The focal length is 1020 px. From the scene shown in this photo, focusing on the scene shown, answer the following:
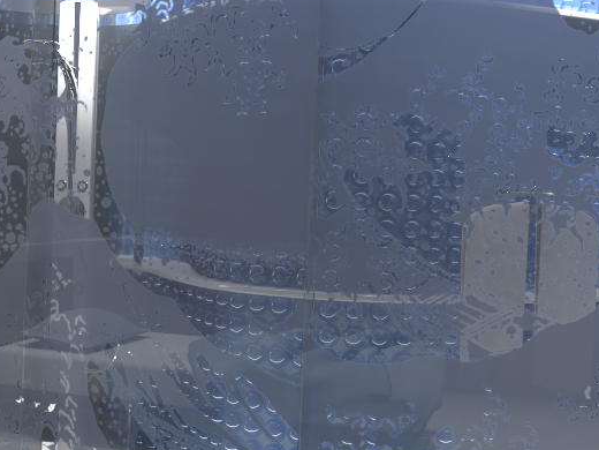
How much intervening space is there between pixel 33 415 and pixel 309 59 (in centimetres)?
165

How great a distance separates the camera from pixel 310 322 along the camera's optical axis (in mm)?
3459

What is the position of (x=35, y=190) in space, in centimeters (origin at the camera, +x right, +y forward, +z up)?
(-98, 371, 13)

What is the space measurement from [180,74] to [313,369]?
1122 mm

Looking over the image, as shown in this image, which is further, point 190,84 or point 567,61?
point 190,84

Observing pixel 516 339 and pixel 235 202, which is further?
pixel 235 202

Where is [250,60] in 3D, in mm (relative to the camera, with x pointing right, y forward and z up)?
(-169, 3506, 564)

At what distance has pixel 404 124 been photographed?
11.0 ft

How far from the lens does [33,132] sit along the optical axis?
3.70 metres

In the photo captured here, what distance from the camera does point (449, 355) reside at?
11.0 ft

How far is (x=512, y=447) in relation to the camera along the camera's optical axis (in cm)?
332

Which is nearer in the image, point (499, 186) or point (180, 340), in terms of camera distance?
point (499, 186)

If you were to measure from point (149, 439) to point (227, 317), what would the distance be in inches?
21.1

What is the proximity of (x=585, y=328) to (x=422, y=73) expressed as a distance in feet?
3.12

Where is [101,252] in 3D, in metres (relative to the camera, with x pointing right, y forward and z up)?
(-0.71, 3.65, -0.10)

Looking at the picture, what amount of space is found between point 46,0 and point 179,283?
115cm

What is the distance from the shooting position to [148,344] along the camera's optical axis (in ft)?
11.9

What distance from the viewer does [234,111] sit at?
3524 mm

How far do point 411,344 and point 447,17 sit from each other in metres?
1.06

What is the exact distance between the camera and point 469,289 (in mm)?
3337

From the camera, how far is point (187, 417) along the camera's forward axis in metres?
3.60
